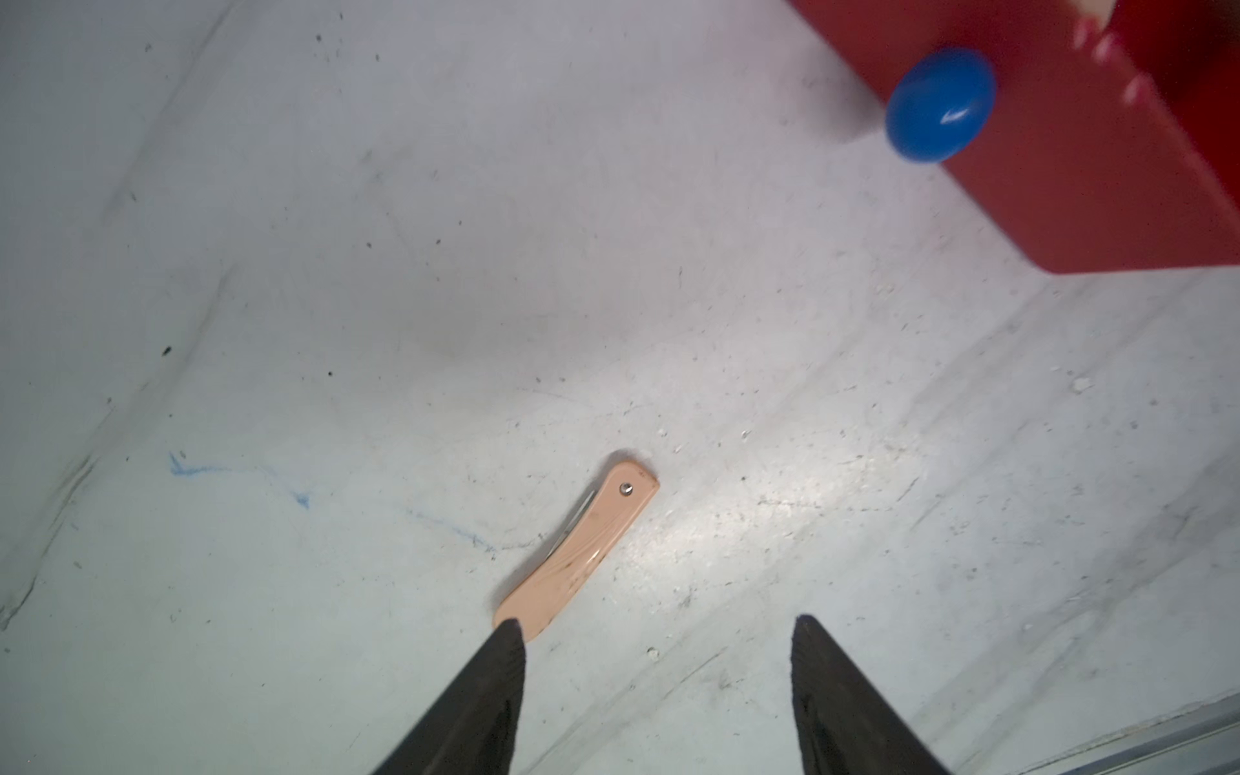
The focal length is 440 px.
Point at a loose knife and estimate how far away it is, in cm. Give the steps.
Pixel: (577, 554)
Opposite edges: (560, 539), (596, 568)
Apparent span = sqrt((596 - 560)^2 + (568 - 539)^2) = 46 px
True span: about 2.1 cm
Depth = focal length * true span / apparent span = 440 * 2.1 / 46 = 20.1 cm
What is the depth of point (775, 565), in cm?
20.8
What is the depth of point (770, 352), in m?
0.192
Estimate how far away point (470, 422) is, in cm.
19.0
